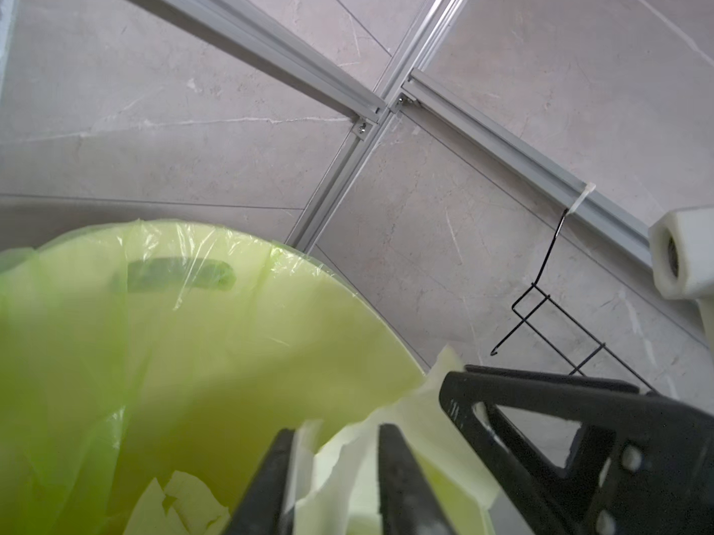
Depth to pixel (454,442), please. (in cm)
15.5 cm
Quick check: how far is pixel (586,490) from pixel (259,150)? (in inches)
15.7 in
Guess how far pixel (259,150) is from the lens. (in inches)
15.8 in
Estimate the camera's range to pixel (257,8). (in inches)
10.7 in
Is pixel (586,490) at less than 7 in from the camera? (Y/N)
Y
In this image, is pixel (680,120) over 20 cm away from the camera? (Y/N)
Y
